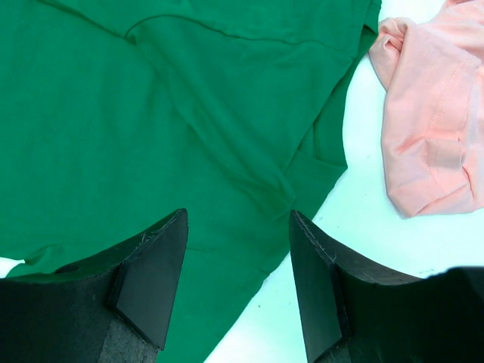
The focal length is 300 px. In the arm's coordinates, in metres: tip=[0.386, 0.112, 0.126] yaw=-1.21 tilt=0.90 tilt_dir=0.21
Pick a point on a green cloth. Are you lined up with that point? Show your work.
Green cloth: pixel (145, 109)
Going straight down, the gripper lands at: (219, 201)
Error right in the image ~ -0.062 m
Error up in the image ~ 0.077 m
Image right, in the arm's axes = (cos(yaw), sin(yaw)) = (cos(-1.21), sin(-1.21)) = (0.353, -0.936)
Image up, in the arm's axes = (-sin(yaw), cos(yaw)) = (0.936, 0.353)
Move = error right * image right + error up * image up = -0.062 * (0.353, -0.936) + 0.077 * (0.936, 0.353) = (0.050, 0.085) m
New position = tip + move = (0.386, 0.112) + (0.050, 0.085) = (0.436, 0.197) m
Length of the move = sqrt(0.050**2 + 0.085**2) = 0.099 m
Lined up (within 0.02 m)? 0.099 >= 0.02, so no
